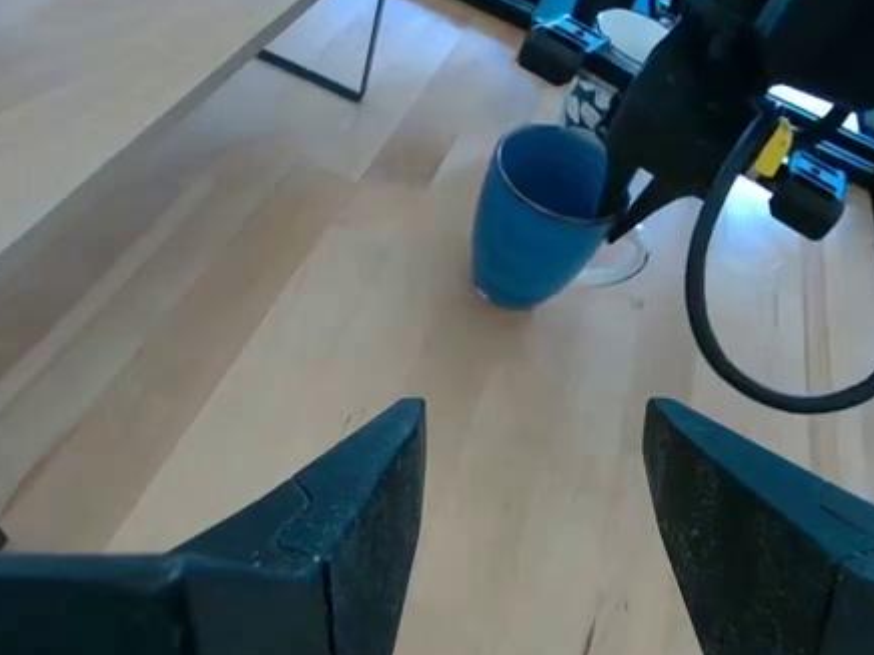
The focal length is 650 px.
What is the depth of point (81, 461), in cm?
32.0
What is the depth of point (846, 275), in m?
0.615
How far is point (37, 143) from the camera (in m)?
0.242
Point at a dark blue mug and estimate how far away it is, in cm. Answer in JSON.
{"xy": [540, 231], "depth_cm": 38.6}
